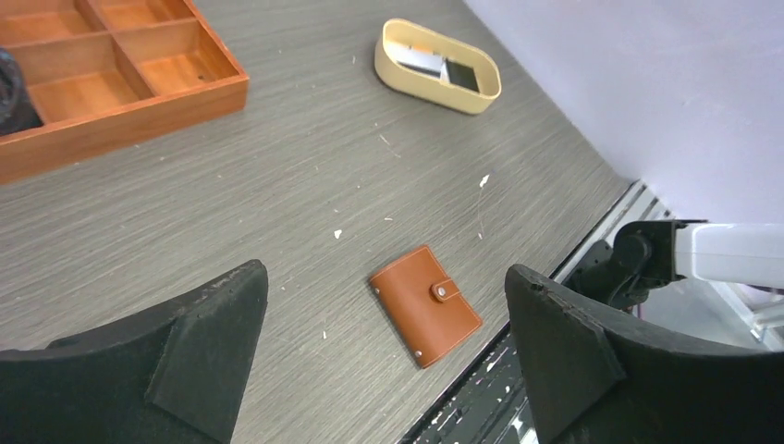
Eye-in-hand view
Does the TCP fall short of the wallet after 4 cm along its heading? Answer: yep
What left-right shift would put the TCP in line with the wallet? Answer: right by 4.4 cm
